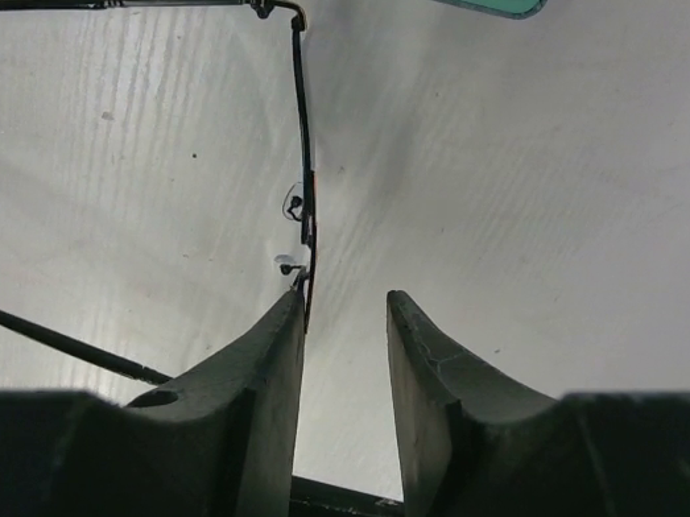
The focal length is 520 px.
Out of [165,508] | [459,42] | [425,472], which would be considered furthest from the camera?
[459,42]

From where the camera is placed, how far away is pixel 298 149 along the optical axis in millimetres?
186

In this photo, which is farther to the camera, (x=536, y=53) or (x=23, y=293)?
(x=23, y=293)

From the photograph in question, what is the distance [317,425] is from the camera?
24.9cm

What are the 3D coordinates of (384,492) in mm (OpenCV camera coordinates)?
(21, 122, 272)

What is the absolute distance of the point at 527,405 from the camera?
2.77 inches

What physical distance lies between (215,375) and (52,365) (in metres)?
0.185

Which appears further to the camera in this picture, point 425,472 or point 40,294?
point 40,294

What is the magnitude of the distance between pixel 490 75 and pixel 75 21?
139mm

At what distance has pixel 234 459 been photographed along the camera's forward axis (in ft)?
0.193

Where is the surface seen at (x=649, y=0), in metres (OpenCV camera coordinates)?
(0.099, -0.084, 0.162)

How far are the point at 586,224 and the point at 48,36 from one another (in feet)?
0.672

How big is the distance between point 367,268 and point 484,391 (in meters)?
0.132

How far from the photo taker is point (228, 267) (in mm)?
209

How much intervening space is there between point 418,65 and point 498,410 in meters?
0.135

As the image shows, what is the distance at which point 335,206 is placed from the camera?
19.6 centimetres

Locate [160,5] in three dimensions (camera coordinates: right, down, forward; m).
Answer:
(-0.060, -0.082, 0.164)

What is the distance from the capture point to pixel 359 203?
0.196m

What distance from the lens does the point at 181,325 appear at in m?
0.222

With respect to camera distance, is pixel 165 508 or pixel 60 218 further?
pixel 60 218

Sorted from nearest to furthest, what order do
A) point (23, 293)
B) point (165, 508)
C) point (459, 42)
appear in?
point (165, 508) → point (459, 42) → point (23, 293)

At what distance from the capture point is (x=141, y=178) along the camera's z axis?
0.191 m

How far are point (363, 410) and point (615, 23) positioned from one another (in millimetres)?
188
